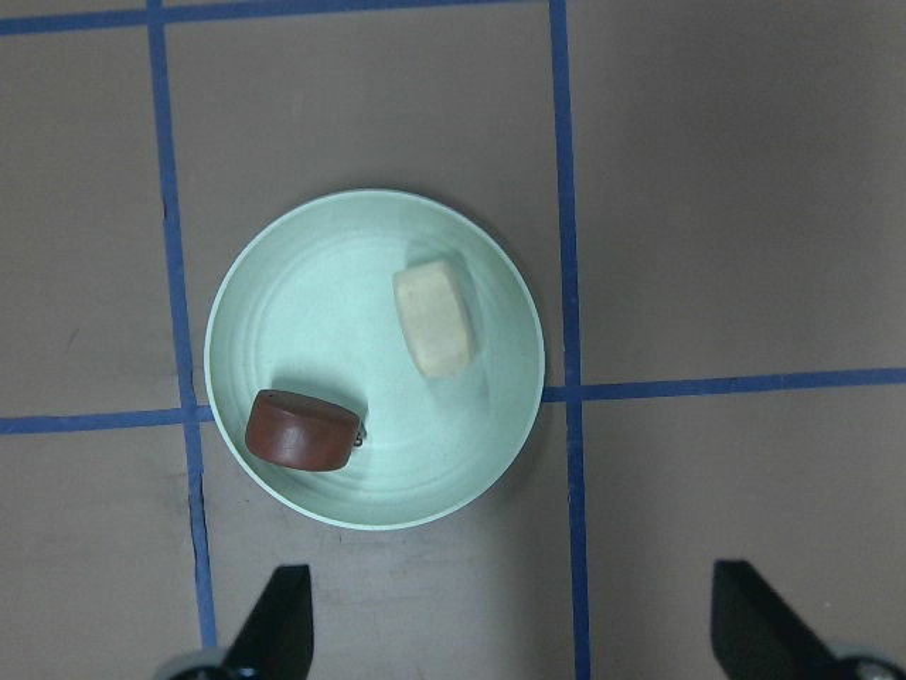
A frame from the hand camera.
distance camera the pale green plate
40.5 centimeters.
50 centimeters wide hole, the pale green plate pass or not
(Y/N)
Y.
